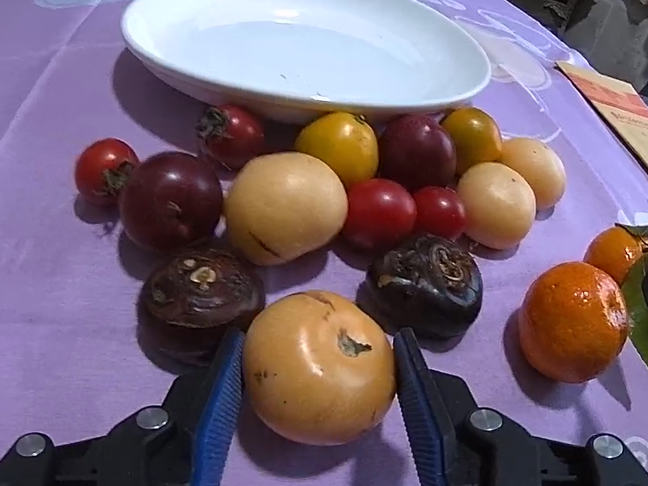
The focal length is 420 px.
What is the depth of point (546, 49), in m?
0.460
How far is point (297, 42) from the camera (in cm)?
29.6
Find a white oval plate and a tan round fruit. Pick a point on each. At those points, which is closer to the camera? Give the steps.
White oval plate: at (290, 44), depth: about 29.2 cm
Tan round fruit: at (286, 205), depth: about 13.9 cm
Depths: 13.9 < 29.2
Closer to the camera: tan round fruit
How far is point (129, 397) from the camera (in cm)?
12.1
